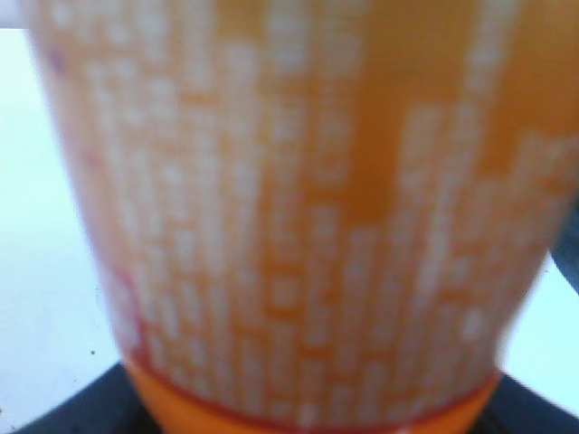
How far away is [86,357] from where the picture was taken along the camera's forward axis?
0.163 meters

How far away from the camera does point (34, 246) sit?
0.683ft

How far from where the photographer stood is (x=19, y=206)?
0.230 m

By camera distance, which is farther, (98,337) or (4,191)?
(4,191)

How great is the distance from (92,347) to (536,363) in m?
0.166

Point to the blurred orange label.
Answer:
[298,226]

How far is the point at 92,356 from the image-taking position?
6.44 inches

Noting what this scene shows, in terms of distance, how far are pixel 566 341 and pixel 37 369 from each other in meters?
0.199

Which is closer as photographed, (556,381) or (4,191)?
(556,381)

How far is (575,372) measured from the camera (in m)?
0.165

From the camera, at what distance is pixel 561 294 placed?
0.640 feet

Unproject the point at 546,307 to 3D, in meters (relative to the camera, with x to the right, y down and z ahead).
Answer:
(0.109, 0.045, 0.190)

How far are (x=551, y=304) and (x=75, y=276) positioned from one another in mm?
204

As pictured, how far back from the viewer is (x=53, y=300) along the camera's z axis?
183 millimetres

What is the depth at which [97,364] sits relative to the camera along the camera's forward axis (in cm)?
16.1

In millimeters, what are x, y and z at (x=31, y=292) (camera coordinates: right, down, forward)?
(-108, 38, 187)
